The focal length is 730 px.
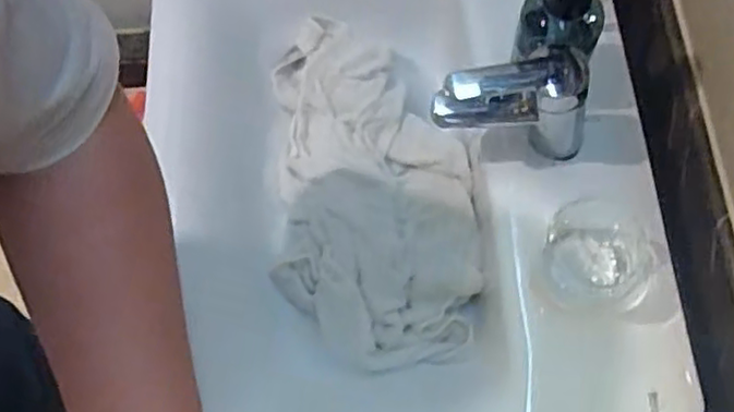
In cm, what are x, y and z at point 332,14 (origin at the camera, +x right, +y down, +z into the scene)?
(-3.6, -19.7, 74.7)

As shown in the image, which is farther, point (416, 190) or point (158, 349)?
point (416, 190)

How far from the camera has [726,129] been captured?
0.581 meters

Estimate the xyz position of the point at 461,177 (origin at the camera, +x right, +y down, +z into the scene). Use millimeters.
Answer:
(91, -28, 697)

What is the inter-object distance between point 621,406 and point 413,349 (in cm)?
17.9

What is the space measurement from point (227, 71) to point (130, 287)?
39.7cm

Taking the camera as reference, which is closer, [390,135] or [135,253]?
[135,253]

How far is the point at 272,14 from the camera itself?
73.9cm

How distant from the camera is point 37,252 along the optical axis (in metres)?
0.386

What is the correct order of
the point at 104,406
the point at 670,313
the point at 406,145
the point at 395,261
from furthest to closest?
the point at 406,145 → the point at 395,261 → the point at 670,313 → the point at 104,406

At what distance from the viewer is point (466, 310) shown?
65.5 centimetres

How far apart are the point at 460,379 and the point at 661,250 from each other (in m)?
0.196

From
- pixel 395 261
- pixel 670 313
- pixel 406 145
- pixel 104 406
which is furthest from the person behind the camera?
pixel 406 145

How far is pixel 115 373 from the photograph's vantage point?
1.280 ft

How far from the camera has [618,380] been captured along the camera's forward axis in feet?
1.829

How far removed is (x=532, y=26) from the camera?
1.990 ft

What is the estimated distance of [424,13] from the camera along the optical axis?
75.8 cm

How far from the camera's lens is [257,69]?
74.6 centimetres

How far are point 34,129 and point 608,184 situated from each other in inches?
17.31

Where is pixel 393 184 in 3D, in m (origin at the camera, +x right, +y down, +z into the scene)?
(0.025, -0.020, 0.687)

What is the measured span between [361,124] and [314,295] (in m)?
0.174

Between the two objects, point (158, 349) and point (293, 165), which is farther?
point (293, 165)

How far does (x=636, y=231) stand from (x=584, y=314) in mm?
80
